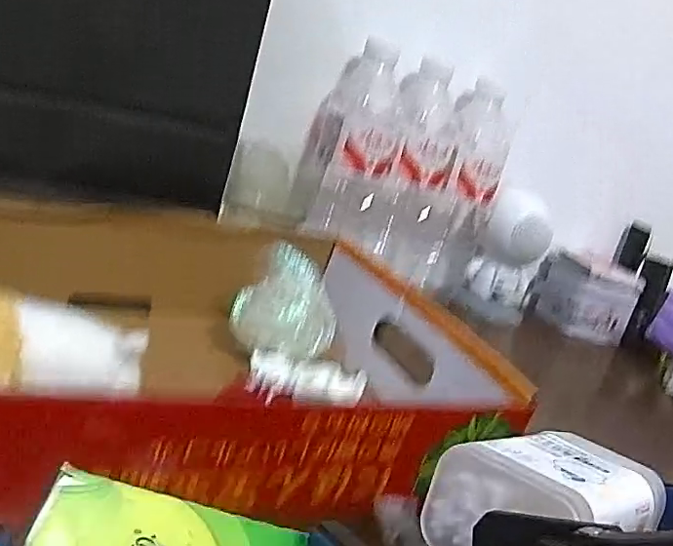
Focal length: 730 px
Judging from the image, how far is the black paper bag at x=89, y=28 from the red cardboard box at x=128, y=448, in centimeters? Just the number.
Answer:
33.0
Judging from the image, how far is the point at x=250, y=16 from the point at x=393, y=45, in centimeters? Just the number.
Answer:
21.6
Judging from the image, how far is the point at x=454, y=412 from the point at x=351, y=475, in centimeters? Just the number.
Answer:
5.7
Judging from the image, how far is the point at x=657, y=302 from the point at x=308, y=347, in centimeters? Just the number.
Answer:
57.3
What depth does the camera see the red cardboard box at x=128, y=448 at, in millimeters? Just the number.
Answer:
257
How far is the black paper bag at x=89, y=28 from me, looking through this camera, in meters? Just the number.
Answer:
0.467
